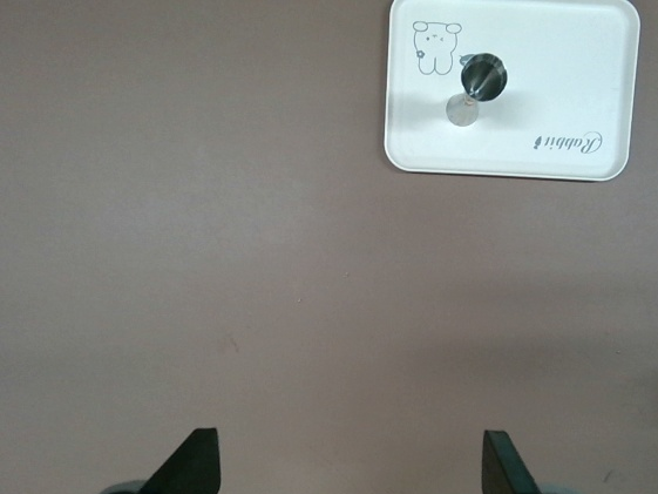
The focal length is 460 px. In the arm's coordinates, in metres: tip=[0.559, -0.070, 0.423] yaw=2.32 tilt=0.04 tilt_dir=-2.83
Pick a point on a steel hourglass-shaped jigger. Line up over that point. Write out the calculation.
Steel hourglass-shaped jigger: pixel (483, 75)
Spot straight below the gripper: (366, 316)
Error right in the picture: about 0.125 m
Error up in the picture: about 0.254 m
Picture right, in the arm's axes = (cos(yaw), sin(yaw)) = (cos(2.32), sin(2.32)) = (-0.681, 0.732)
Picture up, in the arm's axes = (-sin(yaw), cos(yaw)) = (-0.732, -0.681)
Move = error right * picture right + error up * picture up = 0.125 * (-0.681, 0.732) + 0.254 * (-0.732, -0.681) = (-0.271, -0.081) m
New position = tip + move = (0.559, -0.070) + (-0.271, -0.081) = (0.288, -0.151) m
Distance to move = sqrt((-0.271)^2 + (-0.081)^2) = 0.283 m
Lined up before the move (within 0.02 m)? 0.283 >= 0.02, so no
